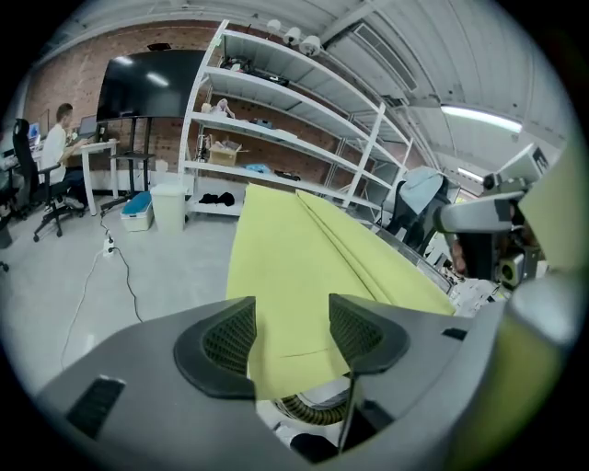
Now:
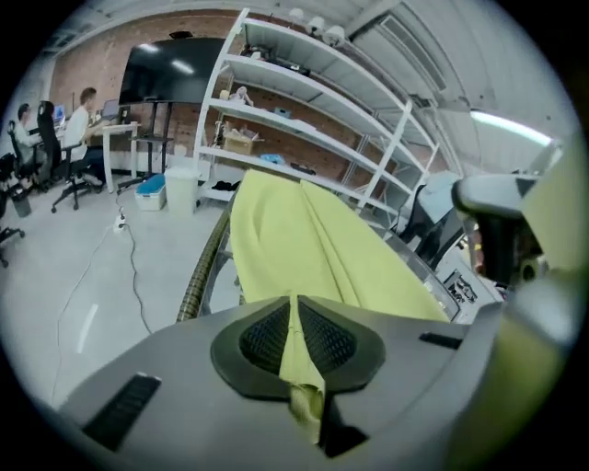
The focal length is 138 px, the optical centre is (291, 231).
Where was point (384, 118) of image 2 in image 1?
[359, 120]
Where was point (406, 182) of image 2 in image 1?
[385, 178]
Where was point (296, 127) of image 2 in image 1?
[277, 136]
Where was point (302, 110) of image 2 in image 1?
[281, 119]
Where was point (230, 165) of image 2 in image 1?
[214, 177]
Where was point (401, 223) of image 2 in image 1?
[385, 216]
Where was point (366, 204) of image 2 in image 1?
[350, 203]
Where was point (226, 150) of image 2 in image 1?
[211, 163]
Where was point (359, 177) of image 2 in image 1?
[340, 177]
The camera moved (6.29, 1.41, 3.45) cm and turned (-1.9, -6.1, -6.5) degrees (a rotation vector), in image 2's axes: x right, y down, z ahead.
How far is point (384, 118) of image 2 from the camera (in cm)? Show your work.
In image 1: (359, 120)
Lens distortion: too large to triangulate
Depth ≈ 156.0 cm
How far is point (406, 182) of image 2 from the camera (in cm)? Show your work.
In image 1: (385, 178)
Lens distortion: too large to triangulate
Depth ≈ 196.0 cm
